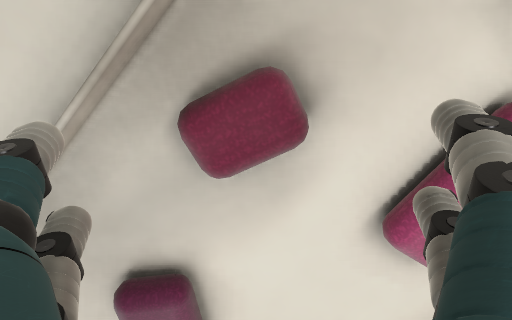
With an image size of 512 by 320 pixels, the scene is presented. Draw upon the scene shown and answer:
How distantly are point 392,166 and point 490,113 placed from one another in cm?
6.6

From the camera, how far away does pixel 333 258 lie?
0.889 ft

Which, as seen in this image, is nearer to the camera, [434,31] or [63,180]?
[434,31]

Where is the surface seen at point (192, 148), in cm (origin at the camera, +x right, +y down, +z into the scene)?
(-3.5, -0.6, 19.5)

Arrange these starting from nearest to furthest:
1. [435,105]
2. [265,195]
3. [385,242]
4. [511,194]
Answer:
[511,194], [435,105], [265,195], [385,242]

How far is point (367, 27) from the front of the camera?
192 millimetres

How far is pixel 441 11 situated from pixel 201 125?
14.3 cm

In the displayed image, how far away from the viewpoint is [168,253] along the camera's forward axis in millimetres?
265

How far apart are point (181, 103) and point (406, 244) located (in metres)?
0.169

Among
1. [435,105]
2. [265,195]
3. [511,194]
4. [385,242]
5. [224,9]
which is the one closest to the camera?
[511,194]

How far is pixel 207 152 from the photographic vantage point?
19.3 centimetres

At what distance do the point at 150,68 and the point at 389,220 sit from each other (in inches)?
7.09

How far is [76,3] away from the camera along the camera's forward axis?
0.614 feet

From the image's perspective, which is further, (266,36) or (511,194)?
(266,36)

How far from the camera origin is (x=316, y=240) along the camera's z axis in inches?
10.32

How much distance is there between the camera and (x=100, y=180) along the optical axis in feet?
0.767

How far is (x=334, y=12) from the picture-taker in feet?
0.617

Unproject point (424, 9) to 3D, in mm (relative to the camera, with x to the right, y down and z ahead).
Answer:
(91, -81, 188)

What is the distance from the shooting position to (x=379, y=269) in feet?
0.910

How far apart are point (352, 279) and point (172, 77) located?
20.7 centimetres

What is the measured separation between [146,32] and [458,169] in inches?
5.95

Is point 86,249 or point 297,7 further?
point 86,249

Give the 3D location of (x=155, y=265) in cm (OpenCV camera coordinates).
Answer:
(-7.8, 8.1, 27.0)
